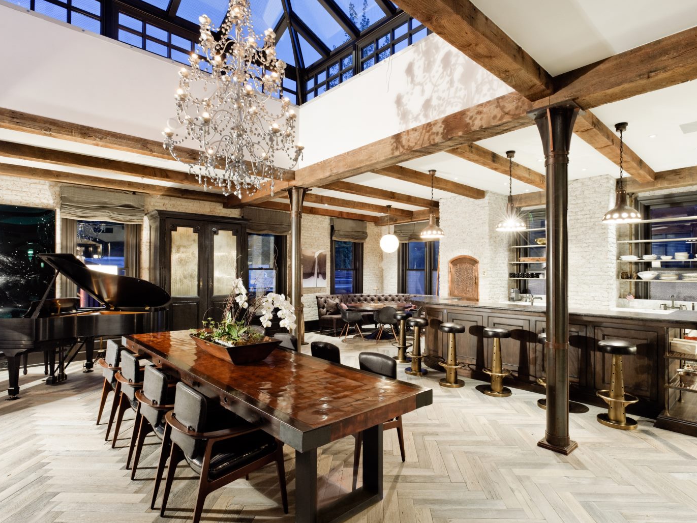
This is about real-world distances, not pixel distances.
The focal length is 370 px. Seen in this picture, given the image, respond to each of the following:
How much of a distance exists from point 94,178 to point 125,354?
4.80 m

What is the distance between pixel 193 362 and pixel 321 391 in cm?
125

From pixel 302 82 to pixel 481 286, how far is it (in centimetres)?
531

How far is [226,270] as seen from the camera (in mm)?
7709

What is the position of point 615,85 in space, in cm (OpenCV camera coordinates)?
(198, -131, 265)

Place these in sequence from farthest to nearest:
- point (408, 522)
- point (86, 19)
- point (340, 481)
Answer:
1. point (86, 19)
2. point (340, 481)
3. point (408, 522)

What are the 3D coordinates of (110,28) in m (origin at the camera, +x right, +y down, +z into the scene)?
(-3.54, -3.49, 5.80)

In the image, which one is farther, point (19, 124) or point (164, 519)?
point (19, 124)

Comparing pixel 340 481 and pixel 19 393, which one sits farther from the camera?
pixel 19 393

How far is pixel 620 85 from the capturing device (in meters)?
2.62

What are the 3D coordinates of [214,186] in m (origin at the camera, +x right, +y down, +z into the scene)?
(-2.27, -1.28, 6.50)

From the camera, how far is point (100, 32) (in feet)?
18.8

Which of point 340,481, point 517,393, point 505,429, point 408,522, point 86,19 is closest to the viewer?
point 408,522

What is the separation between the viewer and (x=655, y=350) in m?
3.59

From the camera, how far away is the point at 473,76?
355 centimetres

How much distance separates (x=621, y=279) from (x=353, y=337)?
5.31 metres

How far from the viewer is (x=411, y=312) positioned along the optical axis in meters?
6.75

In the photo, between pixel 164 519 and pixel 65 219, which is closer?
pixel 164 519

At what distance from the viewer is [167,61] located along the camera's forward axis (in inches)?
197

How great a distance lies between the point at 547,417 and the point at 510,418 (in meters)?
0.71

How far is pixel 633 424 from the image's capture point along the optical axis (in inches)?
134

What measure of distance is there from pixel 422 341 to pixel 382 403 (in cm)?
606

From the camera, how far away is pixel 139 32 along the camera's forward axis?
6065 millimetres
